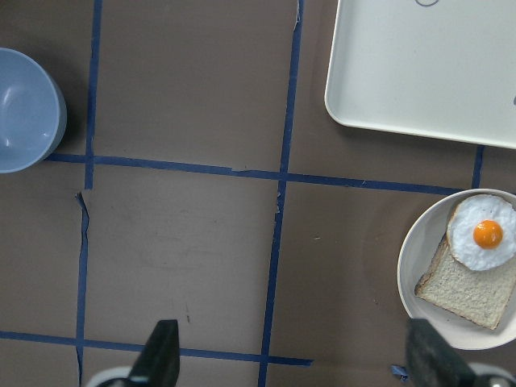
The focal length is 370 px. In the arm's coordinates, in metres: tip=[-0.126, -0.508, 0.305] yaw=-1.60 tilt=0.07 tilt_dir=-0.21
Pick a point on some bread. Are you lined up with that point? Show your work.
Bread: pixel (477, 296)
Going straight down, the gripper lands at: (269, 229)
Error right in the picture ≈ 0.256 m
Error up in the picture ≈ -0.086 m
Picture right, in the arm's axes = (cos(yaw), sin(yaw)) = (cos(-1.60), sin(-1.60)) = (-0.029, -1.000)
Picture up, in the arm's axes = (-sin(yaw), cos(yaw)) = (1.000, -0.029)
Move = error right × picture right + error up × picture up = 0.256 × (-0.029, -1.000) + (-0.086) × (1.000, -0.029) = (-0.093, -0.254) m
Goal = tip + move = (-0.126, -0.508) + (-0.093, -0.254) = (-0.219, -0.762) m
Length of the move = √((-0.093)² + (-0.254)²) = 0.270 m
Lined up (within 0.02 m)? 0.270 ≥ 0.02, so no
